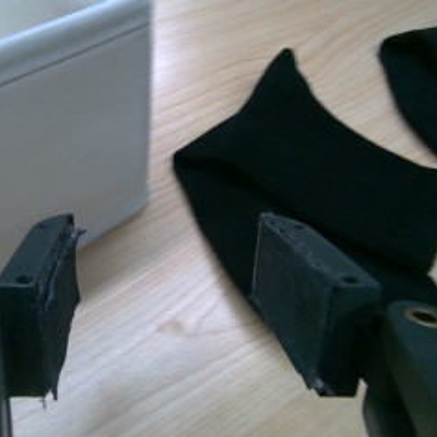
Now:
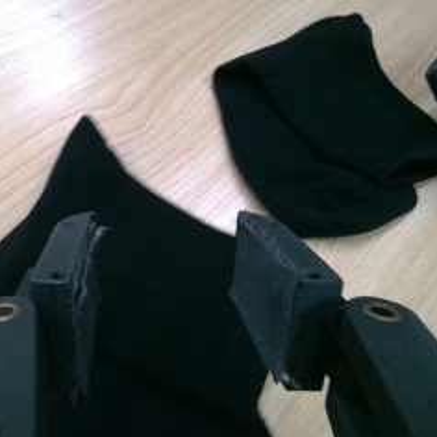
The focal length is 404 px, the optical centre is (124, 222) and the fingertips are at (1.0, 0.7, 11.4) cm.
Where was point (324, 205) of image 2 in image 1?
out of view
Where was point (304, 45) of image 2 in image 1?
out of view
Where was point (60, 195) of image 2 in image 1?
[260, 103]
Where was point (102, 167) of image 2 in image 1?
[295, 93]
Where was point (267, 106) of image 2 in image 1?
[430, 74]
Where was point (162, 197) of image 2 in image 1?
[343, 122]
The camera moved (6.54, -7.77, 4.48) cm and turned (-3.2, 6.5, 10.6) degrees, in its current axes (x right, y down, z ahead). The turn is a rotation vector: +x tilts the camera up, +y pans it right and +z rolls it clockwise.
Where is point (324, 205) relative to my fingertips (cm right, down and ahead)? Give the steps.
In image 1: out of view, so can't triangulate
Estimated depth ≈ 18.8 cm
Right of the camera = (x - centre x) × depth / focal length = (324 - 124) × 18.8 / 404 = 9.3 cm
Down from the camera = (y - centre y) × depth / focal length = (205 - 222) × 18.8 / 404 = -0.8 cm
From the fingertips = (right, down, depth) - fingertips = (9.3, -0.8, 18.8) - (1.0, 0.7, 11.4) = (8.3, -1.5, 7.4) cm
Between the fingers? no
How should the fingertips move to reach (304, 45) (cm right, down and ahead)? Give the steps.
In image 1: out of view, so can't triangulate
Estimated depth ≈ 24.0 cm
Right of the camera ≈ 10.8 cm
Down from the camera ≈ -10.7 cm
From the fingertips = (right, down, depth) - fingertips = (10.8, -10.7, 24.0) - (1.0, 0.7, 11.4) = (9.8, -11.4, 12.6) cm
Between the fingers? no
